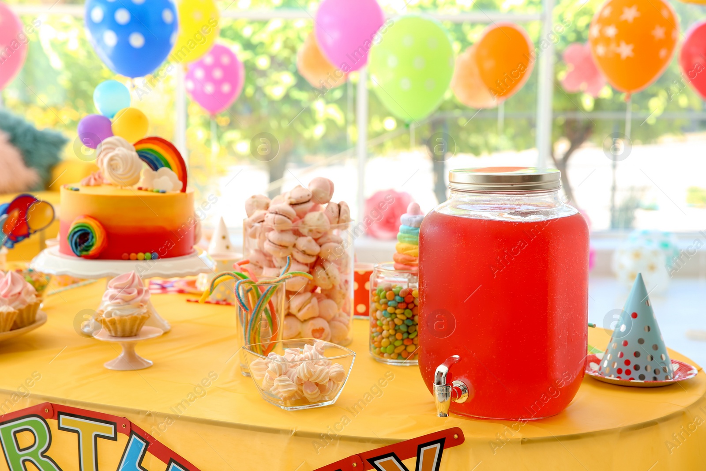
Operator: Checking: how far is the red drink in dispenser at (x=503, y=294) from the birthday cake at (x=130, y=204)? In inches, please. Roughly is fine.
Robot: 26 inches
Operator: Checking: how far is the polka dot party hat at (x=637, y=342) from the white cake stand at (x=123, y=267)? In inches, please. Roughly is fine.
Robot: 30 inches
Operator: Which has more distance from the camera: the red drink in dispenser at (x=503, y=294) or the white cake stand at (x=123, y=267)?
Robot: The white cake stand
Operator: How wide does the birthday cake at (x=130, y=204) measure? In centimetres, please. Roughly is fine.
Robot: 20 centimetres
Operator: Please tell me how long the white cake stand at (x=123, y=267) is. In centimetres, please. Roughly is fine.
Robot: 27 centimetres
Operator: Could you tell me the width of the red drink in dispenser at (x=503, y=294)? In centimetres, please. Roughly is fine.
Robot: 20 centimetres
